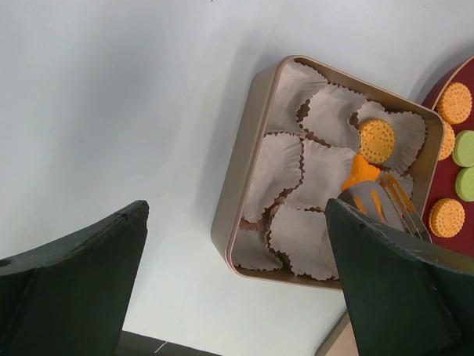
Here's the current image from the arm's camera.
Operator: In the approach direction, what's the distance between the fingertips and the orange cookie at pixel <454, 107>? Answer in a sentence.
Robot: The orange cookie at pixel <454, 107> lies ahead of the gripper tips, along the gripper axis, by 19.3 centimetres.
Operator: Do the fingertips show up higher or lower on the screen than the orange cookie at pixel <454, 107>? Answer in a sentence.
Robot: The fingertips are lower in the photo.
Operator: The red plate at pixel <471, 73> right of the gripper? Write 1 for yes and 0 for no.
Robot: 1
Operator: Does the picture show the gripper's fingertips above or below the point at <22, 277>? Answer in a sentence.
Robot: The gripper's fingertips appear above the point at <22, 277> in the picture.
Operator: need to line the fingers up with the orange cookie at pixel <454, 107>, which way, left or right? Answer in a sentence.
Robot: In this image, the orange cookie at pixel <454, 107> sits on the gripper's right.
